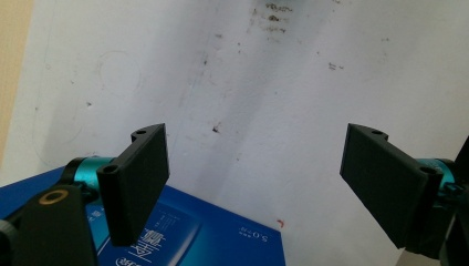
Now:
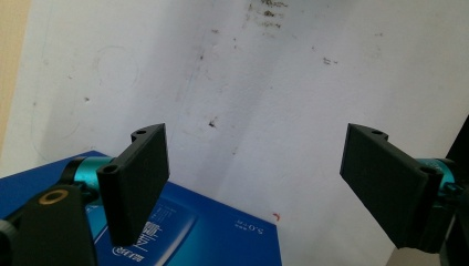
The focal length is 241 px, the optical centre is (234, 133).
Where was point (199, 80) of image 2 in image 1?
[203, 85]
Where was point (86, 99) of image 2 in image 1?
[88, 104]
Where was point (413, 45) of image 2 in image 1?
[420, 51]
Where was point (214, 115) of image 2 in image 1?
[217, 121]
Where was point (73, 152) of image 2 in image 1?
[75, 157]
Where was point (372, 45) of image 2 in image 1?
[378, 51]
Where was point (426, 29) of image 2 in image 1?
[433, 34]
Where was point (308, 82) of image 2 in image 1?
[313, 87]
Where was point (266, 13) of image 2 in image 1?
[270, 18]
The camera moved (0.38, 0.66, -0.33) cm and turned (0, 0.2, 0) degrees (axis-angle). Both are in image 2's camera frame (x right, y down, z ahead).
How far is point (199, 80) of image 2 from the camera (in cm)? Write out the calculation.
In image 1: (203, 85)
Lens distortion: small
Corrected for the turn = (203, 85) rotated by (0, -0.2, 0) degrees = (202, 85)
Shift in y = 85 - 80 = 5 px, too small to triangulate
Depth ≈ 27.5 cm
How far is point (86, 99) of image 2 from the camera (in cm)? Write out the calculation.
In image 1: (88, 104)
Lens distortion: small
Corrected for the turn = (88, 104) rotated by (0, -0.2, 0) degrees = (87, 104)
Shift in y = 104 - 99 = 5 px, too small to triangulate
Depth ≈ 29.1 cm
